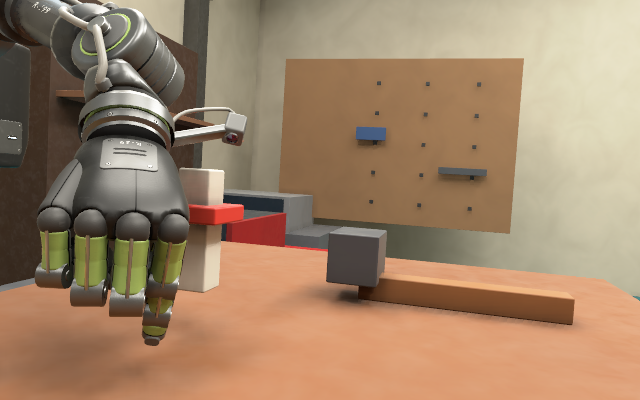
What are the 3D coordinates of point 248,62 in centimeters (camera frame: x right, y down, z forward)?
(-81.8, -157.3, 549.9)

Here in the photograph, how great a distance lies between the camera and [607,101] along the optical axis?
4.826m

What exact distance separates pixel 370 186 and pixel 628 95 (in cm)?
274.7

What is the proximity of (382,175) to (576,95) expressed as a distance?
2.210m

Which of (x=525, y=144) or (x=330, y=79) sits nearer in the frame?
(x=330, y=79)

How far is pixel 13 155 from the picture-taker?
831 millimetres

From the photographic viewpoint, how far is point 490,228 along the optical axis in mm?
4332

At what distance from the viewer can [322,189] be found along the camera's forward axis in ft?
15.446

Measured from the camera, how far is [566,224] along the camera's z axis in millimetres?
4957

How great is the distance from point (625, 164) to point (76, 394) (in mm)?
5560

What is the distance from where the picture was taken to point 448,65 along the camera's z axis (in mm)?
4376

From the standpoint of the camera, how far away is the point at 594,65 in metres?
4.844

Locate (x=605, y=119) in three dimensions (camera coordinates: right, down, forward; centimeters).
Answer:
(287.3, -81.0, 483.6)

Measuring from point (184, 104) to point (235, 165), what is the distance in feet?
6.552

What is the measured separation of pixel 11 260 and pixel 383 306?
239.2 centimetres

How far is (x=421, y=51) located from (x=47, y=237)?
5411 mm

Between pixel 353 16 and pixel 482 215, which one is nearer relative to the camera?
pixel 482 215

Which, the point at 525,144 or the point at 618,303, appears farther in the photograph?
the point at 525,144

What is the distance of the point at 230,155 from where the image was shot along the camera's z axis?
5.212m

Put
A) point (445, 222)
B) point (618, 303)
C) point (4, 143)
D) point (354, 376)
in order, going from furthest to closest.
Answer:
point (445, 222) → point (4, 143) → point (618, 303) → point (354, 376)

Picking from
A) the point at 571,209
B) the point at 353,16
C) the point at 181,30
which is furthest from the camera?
the point at 353,16

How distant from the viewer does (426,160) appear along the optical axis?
14.606 ft

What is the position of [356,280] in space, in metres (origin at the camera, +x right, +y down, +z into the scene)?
(0.039, 0.086, 0.514)
